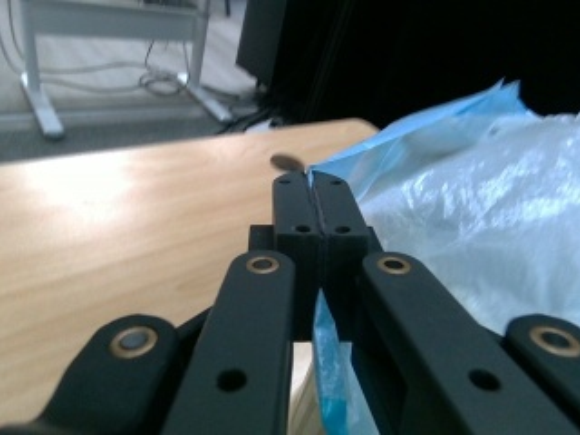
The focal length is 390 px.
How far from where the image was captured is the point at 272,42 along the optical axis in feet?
5.89

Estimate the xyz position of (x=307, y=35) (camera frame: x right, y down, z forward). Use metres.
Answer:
(0.075, -0.798, 1.720)

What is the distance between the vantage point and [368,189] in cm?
16.1

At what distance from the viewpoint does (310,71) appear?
176.0 cm

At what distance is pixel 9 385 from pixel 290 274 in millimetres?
251

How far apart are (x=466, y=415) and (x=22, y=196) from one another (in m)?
0.41

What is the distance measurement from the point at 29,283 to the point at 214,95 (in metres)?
1.96

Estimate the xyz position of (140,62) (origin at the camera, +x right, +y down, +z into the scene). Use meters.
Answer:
(-0.836, -0.866, 2.171)

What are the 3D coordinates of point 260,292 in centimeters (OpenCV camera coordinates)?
(-0.5, 1.3, 6.9)

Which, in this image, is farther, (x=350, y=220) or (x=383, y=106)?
(x=383, y=106)

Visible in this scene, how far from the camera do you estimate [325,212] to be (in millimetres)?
96

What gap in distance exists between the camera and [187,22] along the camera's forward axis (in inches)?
72.62

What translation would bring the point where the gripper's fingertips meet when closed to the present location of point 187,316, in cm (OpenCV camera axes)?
(-8.3, 8.2, 19.8)

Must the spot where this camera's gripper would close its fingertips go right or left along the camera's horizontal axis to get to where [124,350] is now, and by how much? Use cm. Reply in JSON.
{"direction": "left", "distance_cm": 2.7}

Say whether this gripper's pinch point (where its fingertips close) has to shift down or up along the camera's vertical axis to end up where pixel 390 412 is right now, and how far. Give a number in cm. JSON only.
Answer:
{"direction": "down", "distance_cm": 3.9}

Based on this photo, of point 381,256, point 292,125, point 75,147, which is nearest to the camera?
point 381,256

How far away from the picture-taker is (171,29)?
181.9 centimetres

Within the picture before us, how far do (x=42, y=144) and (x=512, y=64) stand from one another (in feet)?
5.22

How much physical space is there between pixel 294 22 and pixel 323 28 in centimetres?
13.7

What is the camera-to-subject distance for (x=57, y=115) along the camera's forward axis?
156.7 centimetres

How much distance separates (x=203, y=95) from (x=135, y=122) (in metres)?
0.45

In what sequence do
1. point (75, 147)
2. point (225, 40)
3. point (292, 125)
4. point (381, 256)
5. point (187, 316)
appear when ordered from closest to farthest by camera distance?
point (381, 256) → point (187, 316) → point (75, 147) → point (292, 125) → point (225, 40)

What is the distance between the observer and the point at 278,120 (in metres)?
2.03

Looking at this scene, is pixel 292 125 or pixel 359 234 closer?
pixel 359 234

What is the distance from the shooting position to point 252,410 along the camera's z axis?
1.84 inches

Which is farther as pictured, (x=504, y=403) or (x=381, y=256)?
(x=381, y=256)

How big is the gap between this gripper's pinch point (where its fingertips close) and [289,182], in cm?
1.2
